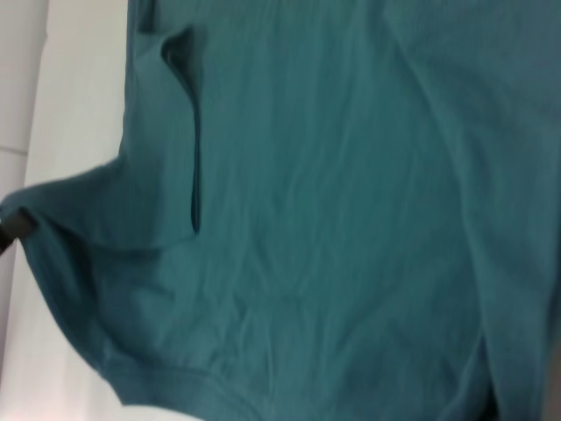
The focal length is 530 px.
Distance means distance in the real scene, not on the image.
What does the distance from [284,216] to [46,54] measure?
677 mm

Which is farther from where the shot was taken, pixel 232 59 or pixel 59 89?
pixel 59 89

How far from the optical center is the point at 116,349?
42.4 cm

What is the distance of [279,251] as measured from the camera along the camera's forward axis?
305 mm

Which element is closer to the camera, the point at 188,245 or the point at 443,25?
the point at 443,25

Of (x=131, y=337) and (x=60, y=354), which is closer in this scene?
(x=131, y=337)

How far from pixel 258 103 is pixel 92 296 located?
0.774 feet

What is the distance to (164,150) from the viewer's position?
17.11 inches

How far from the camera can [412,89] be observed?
0.247 m

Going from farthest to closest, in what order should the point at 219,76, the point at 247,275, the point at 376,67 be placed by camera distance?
the point at 219,76, the point at 247,275, the point at 376,67

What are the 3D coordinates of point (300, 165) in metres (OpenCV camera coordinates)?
(0.008, -0.027, 0.301)

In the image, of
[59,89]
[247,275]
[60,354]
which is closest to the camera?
[247,275]

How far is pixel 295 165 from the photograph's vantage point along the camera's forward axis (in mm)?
303

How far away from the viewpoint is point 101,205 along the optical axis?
465mm

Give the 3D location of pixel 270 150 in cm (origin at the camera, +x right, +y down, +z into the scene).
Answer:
(-0.9, -3.8, 32.4)

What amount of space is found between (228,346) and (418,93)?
0.616 feet

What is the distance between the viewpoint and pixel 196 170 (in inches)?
15.45

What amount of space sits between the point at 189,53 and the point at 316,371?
0.274 m

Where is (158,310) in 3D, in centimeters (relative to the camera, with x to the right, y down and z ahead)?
(-9.6, 7.4, 40.4)

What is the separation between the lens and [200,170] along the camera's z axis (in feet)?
1.278

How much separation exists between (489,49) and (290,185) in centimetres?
12.8

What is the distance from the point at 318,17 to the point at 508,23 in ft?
0.399

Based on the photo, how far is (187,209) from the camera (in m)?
0.390
